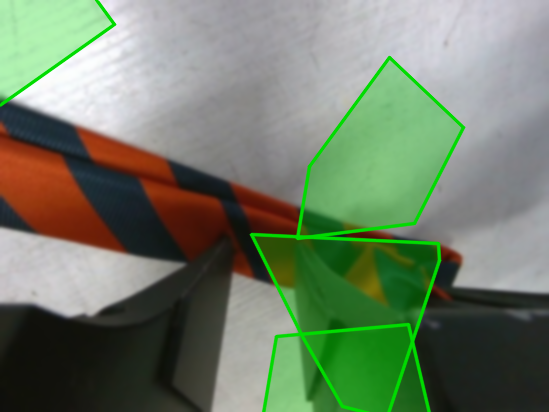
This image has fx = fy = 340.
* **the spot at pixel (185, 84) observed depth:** 121 millimeters
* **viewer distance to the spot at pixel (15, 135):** 111 millimeters
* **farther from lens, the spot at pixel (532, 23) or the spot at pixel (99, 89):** the spot at pixel (532, 23)
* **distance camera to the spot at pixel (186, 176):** 132 millimeters
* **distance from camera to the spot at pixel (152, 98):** 120 millimeters
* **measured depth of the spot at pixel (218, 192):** 139 millimeters
